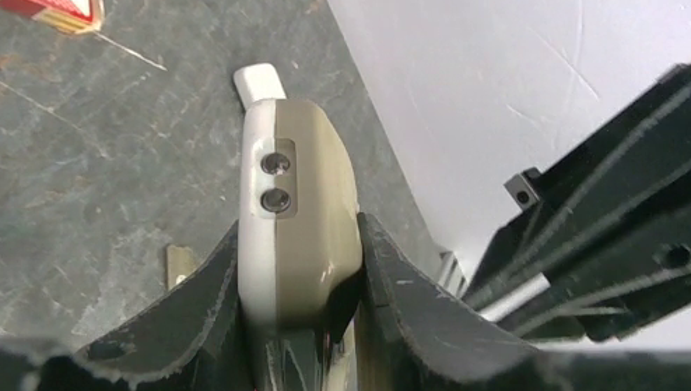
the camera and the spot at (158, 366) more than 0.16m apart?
No
